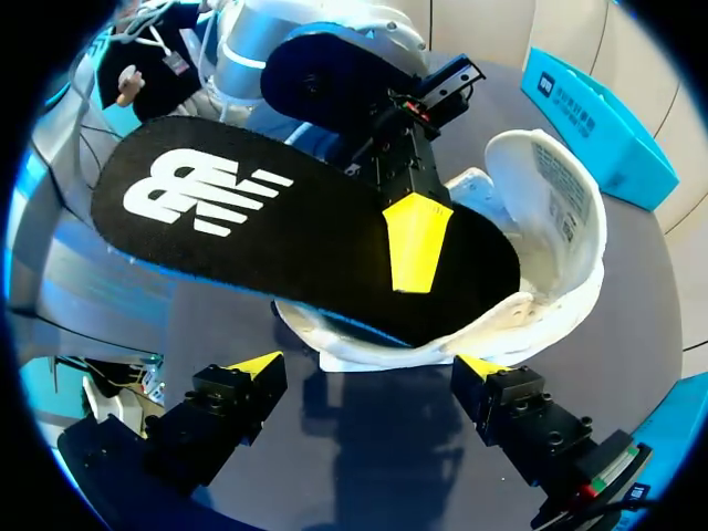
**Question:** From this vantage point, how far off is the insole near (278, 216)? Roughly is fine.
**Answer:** 7 cm.

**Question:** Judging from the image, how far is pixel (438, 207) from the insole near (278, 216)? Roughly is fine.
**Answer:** 6 cm.

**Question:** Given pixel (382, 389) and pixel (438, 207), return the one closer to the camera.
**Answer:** Pixel (438, 207).

